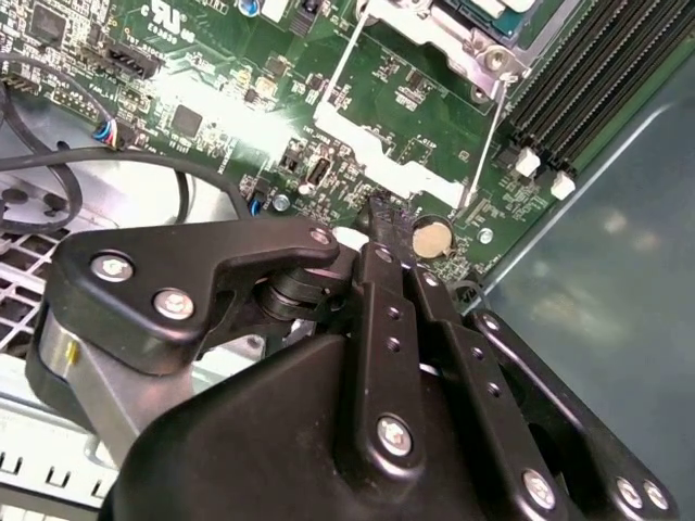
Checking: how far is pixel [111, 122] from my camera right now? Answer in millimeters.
165 mm

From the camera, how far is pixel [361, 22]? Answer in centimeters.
15.2 cm

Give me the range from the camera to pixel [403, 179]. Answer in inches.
7.6 in

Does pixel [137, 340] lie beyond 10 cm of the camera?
No

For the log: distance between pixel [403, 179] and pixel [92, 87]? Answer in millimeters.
135 mm

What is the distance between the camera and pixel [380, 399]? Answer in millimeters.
68 mm

